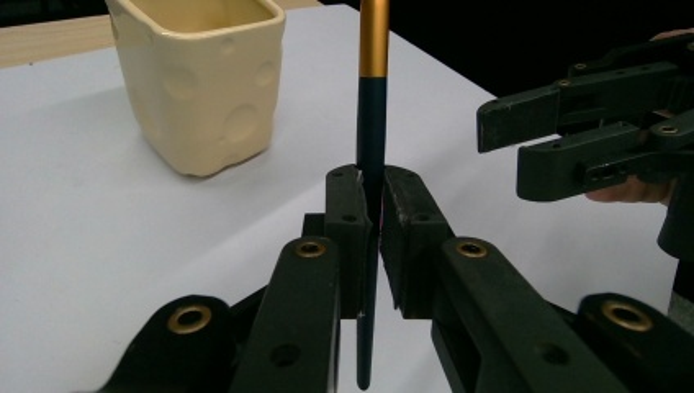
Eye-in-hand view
Question: How far is pixel (493, 117) from me, looking through this camera in inches? Just the number.
Answer: 6.5

Question: Check whether the distance from the camera to pixel (472, 302) exceeds 1 inch.
Answer: yes

Question: which is nearer, pixel (328, 66) or pixel (432, 241)
Answer: pixel (432, 241)

Question: Which has the larger depth value, pixel (558, 156) or pixel (113, 97)?
Answer: pixel (113, 97)

Question: Between pixel (472, 302) and pixel (634, 79), what's the distance in inches? Just the number.
Answer: 6.5

Question: Pixel (558, 156) to pixel (113, 97), how far in inches? Just the number.
Answer: 12.6

